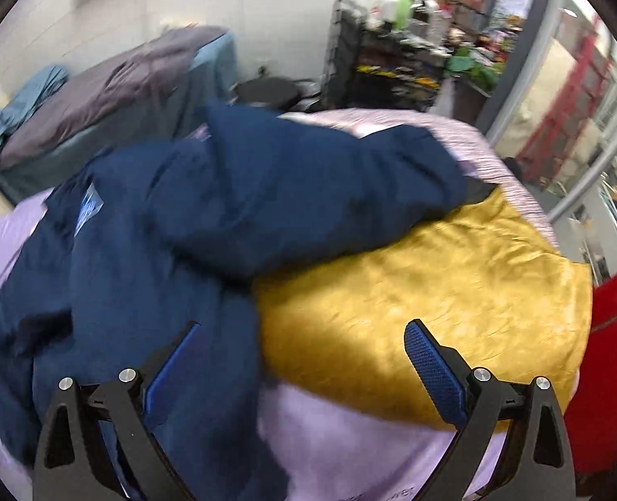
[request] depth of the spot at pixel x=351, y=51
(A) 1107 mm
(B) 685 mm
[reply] (B)
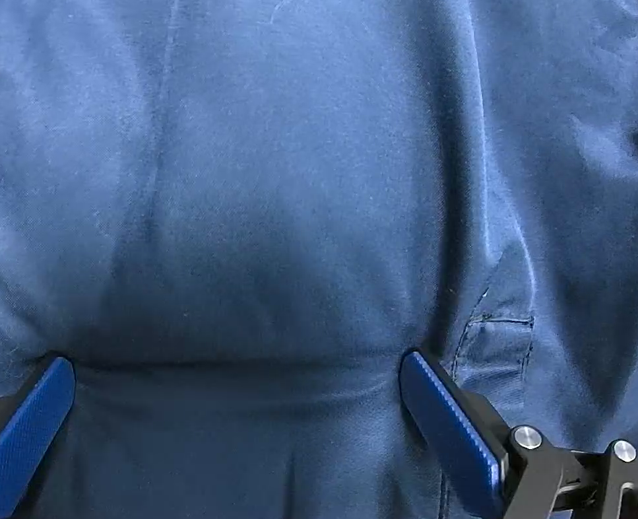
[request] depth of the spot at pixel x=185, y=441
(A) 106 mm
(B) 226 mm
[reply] (A)
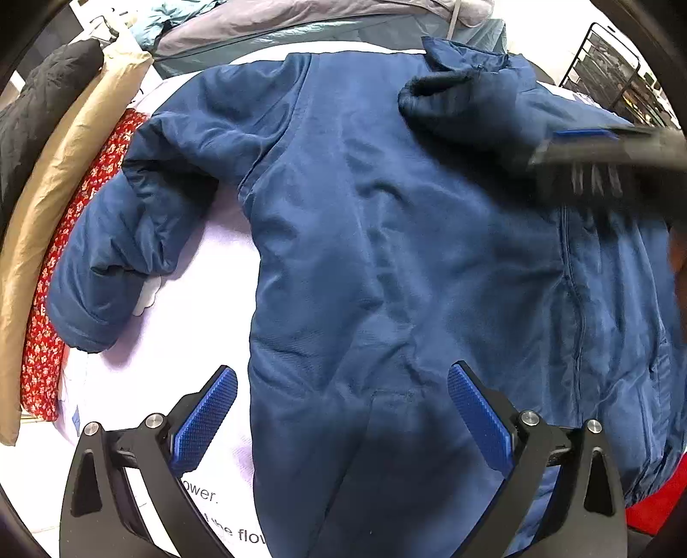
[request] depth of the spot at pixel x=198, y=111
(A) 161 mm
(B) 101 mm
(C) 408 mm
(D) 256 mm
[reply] (A)
